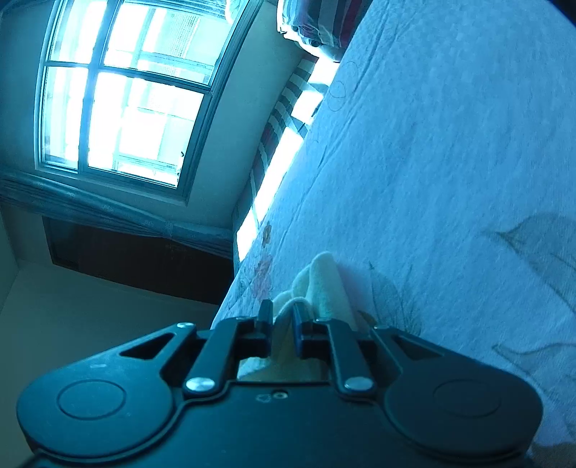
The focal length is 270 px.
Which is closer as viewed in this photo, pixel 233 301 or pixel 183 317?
pixel 233 301

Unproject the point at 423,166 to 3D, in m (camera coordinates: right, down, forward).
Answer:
(0.067, -0.038, 0.110)

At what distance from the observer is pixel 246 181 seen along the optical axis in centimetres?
187.3

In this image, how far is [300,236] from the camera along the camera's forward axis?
0.729 feet

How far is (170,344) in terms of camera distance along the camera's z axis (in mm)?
75

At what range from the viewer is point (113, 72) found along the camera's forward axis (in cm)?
123.1

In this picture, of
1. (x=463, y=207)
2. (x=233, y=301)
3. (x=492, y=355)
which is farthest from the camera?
(x=233, y=301)

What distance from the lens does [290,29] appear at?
897mm

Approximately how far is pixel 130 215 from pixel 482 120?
82.53 inches

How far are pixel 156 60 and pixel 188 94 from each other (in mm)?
352

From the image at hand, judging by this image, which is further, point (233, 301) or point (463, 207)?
point (233, 301)

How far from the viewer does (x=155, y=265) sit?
233.4 cm

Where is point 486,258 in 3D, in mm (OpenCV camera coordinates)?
(72, 4, 75)

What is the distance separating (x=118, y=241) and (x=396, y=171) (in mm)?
2465

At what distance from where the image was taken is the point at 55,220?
1811 millimetres

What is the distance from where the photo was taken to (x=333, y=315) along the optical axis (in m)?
0.137

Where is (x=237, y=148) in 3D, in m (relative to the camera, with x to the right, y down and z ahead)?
(-0.302, -0.661, 1.717)

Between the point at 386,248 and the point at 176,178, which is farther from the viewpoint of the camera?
the point at 176,178

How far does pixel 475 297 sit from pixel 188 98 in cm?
189.1

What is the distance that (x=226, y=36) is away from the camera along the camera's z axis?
1.277m

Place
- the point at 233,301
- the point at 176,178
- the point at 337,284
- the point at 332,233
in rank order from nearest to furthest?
1. the point at 337,284
2. the point at 332,233
3. the point at 233,301
4. the point at 176,178

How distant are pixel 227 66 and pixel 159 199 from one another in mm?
1088
